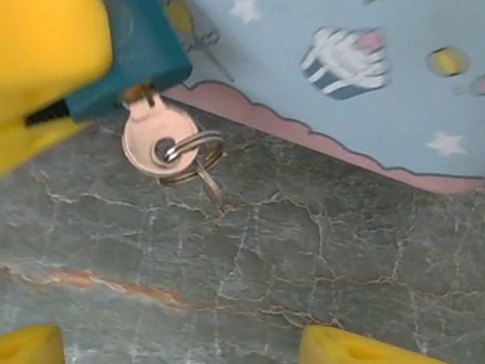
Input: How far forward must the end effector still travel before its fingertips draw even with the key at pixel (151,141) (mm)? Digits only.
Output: 18
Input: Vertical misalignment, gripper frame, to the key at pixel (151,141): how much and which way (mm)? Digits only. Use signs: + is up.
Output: 33
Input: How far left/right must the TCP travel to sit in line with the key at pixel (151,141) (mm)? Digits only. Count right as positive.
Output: -6
